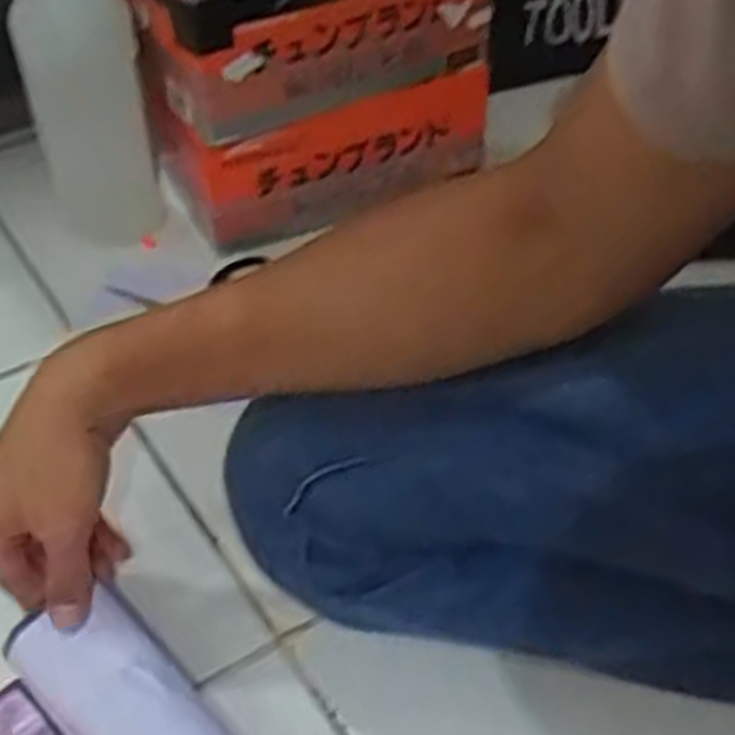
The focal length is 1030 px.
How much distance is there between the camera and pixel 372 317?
0.475 metres

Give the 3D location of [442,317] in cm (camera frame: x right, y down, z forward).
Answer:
(3.5, -2.3, 47.3)

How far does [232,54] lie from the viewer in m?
0.729

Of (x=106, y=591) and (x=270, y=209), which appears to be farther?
(x=270, y=209)

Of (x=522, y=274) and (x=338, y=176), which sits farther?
(x=338, y=176)

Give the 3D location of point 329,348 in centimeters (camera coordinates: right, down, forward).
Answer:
(-1.8, -0.9, 48.1)

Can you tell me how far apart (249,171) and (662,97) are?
0.454 metres

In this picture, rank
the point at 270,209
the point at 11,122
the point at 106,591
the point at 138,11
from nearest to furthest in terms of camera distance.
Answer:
the point at 106,591 < the point at 138,11 < the point at 270,209 < the point at 11,122

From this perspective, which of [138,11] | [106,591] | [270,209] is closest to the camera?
[106,591]

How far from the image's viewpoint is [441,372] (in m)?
0.484

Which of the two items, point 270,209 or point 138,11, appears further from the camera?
point 270,209

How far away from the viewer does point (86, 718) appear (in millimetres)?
505

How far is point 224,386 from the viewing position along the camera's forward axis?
1.655 ft

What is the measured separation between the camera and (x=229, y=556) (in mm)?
650

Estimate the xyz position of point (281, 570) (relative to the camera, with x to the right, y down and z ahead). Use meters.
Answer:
(-0.043, 0.101, 0.512)

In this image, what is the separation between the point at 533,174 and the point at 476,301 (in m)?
0.061

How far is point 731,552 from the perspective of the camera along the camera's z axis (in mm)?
452

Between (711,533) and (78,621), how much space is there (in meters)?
0.321

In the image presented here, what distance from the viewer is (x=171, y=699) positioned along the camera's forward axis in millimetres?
514

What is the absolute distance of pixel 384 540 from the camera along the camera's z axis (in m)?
0.484

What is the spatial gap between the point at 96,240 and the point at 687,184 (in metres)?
0.546

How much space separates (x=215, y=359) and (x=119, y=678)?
0.170 m

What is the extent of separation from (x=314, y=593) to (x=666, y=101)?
11.16 inches
